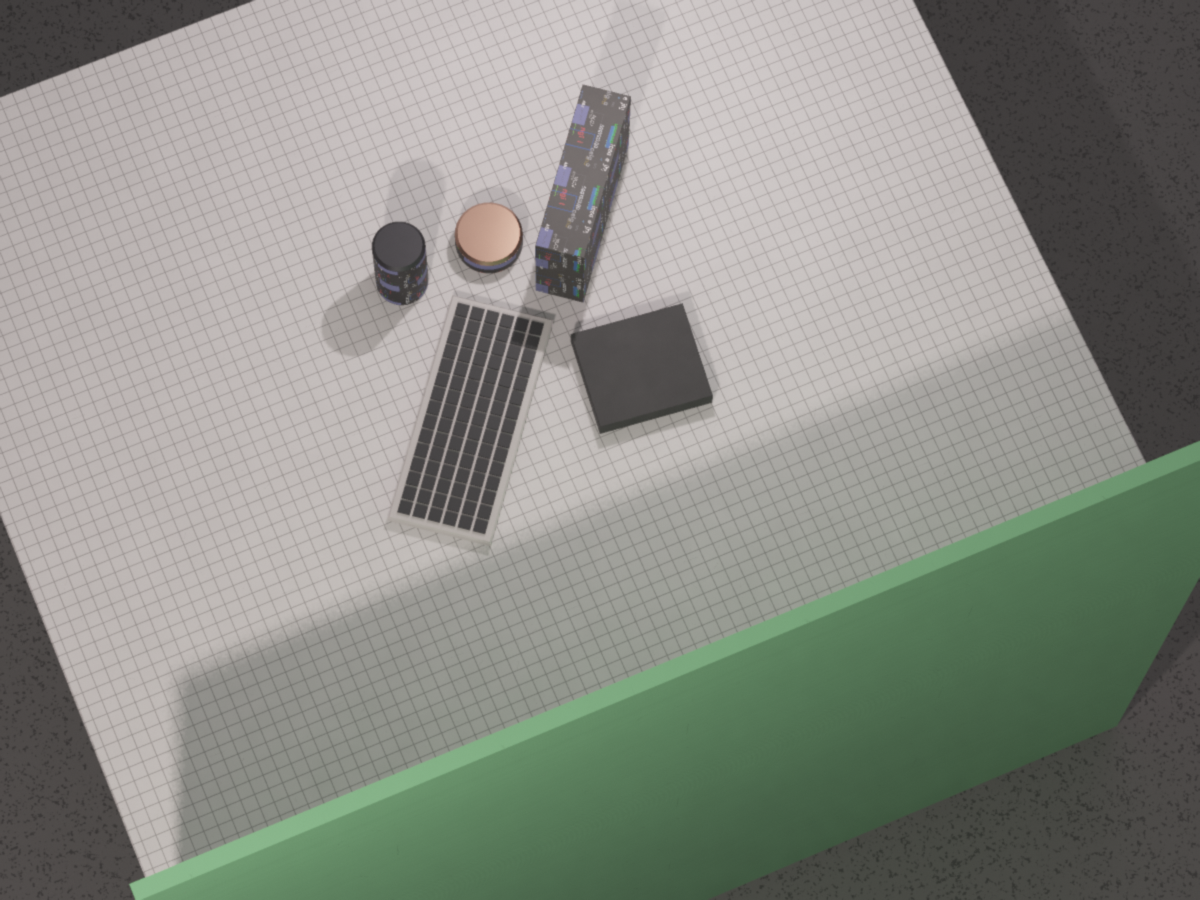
point 324,866 camera range - 14 feet.
viewer distance to the can @ 400,263 - 15 feet.
the box @ 641,368 camera depth - 15 feet.
point 546,325 depth - 15 feet.
depth reading for point 208,757 - 15 feet.
point 888,327 camera range - 15 feet.
